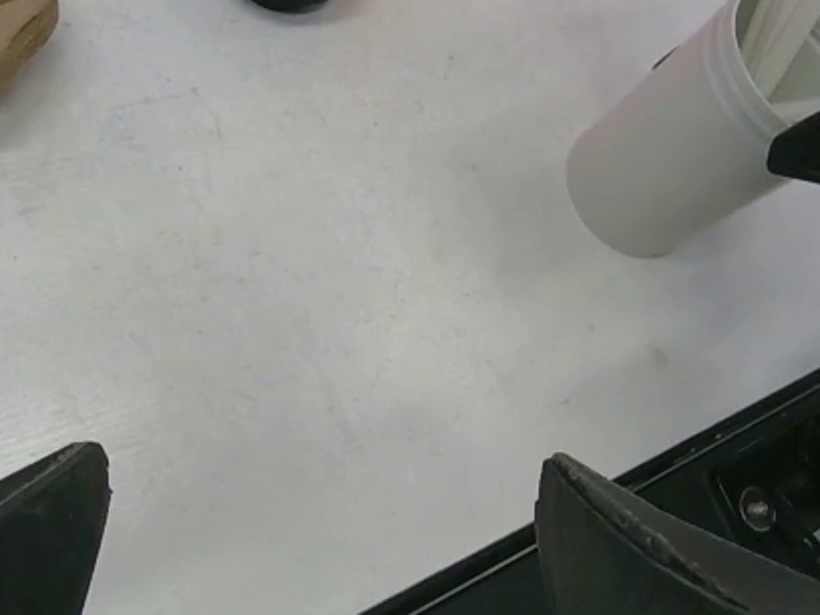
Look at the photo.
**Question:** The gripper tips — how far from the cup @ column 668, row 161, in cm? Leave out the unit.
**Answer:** 40.6

